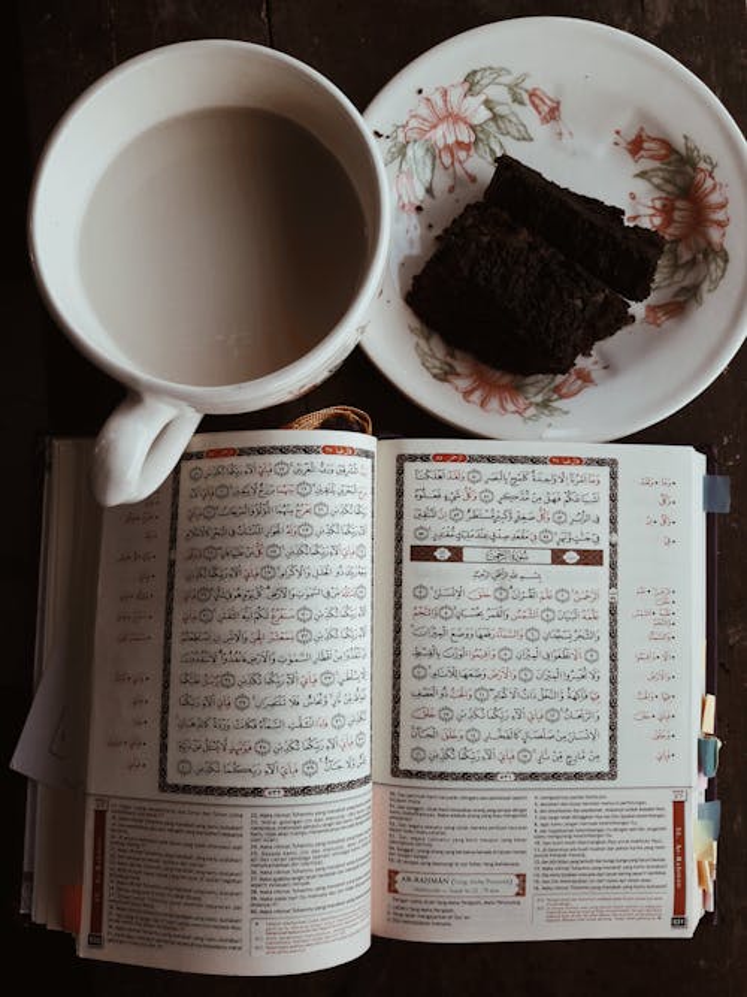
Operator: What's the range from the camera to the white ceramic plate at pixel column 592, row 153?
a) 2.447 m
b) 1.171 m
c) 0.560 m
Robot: c
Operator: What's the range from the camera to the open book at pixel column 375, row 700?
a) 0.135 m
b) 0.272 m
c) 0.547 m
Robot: c
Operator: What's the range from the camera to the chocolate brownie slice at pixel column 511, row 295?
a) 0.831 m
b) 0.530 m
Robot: b
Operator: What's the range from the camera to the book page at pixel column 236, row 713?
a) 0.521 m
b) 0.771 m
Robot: a
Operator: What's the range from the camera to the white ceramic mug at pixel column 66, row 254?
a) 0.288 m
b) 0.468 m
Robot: b
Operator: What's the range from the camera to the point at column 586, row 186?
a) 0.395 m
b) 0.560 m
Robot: b
